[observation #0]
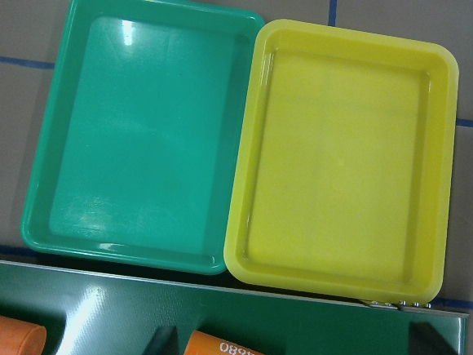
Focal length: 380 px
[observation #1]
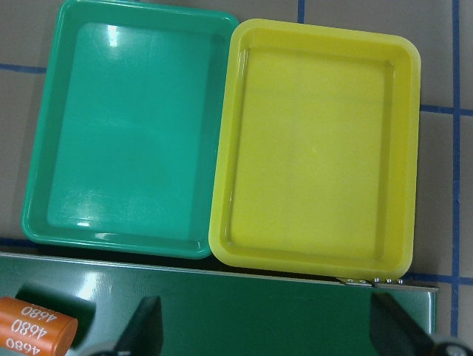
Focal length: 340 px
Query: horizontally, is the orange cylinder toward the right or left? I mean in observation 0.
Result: left
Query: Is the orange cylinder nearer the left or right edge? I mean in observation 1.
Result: left
